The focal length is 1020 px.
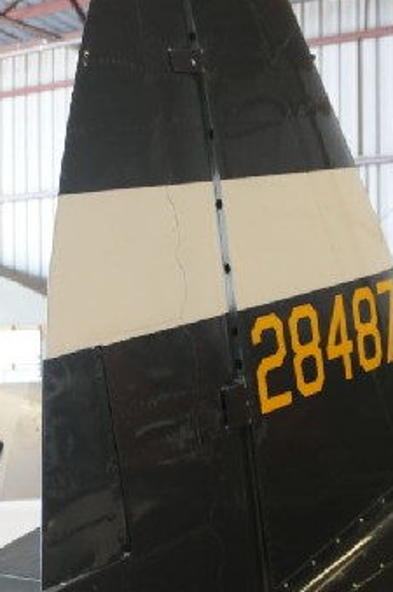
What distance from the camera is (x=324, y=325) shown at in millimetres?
2306

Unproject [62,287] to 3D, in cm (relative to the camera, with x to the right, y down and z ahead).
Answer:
(-23, -1, 175)

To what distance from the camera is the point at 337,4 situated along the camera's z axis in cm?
1716

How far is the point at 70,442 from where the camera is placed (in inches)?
69.5

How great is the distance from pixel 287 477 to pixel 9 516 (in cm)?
153

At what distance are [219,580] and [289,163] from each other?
3.07ft

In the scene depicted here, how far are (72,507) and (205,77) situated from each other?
91 centimetres

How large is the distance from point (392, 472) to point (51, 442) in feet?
3.36

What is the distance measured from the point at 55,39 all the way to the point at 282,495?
16.1 metres

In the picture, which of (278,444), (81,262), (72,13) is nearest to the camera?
(81,262)

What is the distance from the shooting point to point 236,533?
2.03m

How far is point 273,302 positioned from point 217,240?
20 cm

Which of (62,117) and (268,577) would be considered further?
(62,117)

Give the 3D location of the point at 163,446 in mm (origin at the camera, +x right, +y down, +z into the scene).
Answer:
(-63, 283, 1915)

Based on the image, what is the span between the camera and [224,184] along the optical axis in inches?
83.3

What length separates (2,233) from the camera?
68.3ft

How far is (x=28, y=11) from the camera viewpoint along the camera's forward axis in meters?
18.2

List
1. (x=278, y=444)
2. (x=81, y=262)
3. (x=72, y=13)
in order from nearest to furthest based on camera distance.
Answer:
(x=81, y=262) → (x=278, y=444) → (x=72, y=13)

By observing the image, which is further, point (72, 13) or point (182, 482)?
point (72, 13)

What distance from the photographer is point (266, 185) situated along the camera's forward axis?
7.31 feet

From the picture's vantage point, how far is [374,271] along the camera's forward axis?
99.1 inches

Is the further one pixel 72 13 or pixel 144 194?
pixel 72 13

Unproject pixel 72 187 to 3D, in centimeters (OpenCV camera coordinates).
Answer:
(-21, -19, 180)
